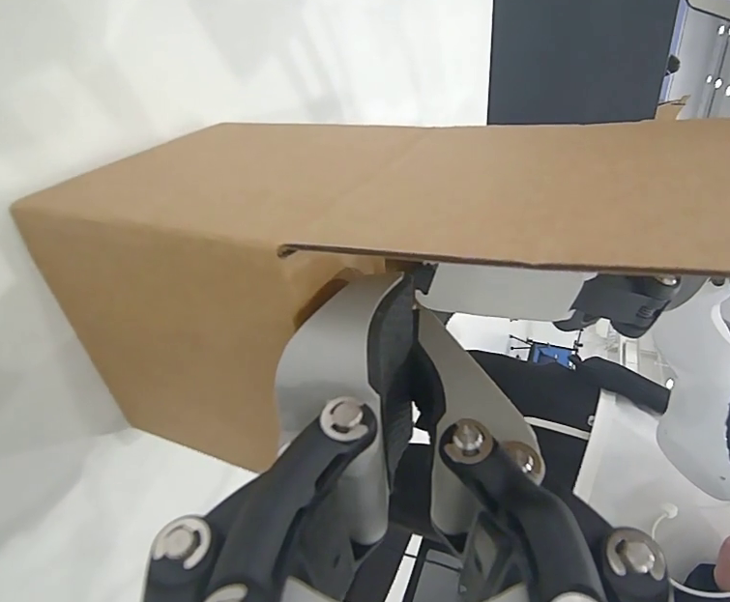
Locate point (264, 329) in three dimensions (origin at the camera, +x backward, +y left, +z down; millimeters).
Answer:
(-102, 22, 6)

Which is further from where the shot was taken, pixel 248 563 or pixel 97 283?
pixel 97 283

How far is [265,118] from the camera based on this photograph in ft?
0.631

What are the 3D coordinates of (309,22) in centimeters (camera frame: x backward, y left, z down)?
(-21.0, 2.5, -12.4)

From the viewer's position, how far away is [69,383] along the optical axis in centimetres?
13.4

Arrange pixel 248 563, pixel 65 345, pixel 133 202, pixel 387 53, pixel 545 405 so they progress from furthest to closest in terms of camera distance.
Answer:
pixel 545 405 → pixel 387 53 → pixel 65 345 → pixel 133 202 → pixel 248 563

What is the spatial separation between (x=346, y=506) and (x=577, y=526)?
0.042 meters

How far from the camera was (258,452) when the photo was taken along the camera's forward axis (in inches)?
5.16

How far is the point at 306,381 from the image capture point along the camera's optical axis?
95 mm

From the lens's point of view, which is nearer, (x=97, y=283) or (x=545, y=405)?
(x=97, y=283)

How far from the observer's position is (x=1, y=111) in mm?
110

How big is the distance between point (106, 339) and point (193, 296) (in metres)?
0.043

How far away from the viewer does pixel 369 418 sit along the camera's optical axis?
8.8cm

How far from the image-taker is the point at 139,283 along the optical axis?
0.110 m

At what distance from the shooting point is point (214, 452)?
141 millimetres

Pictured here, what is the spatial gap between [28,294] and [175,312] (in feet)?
0.142

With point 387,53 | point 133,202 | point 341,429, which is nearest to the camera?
point 341,429

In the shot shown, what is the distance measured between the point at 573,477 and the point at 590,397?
0.474 feet

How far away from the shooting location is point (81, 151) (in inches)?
5.08

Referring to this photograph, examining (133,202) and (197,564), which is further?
(133,202)

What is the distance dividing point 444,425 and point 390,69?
0.838 ft

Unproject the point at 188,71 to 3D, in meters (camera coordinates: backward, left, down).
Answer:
(-0.156, 0.058, -0.075)

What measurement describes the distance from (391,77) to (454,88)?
13.9 centimetres
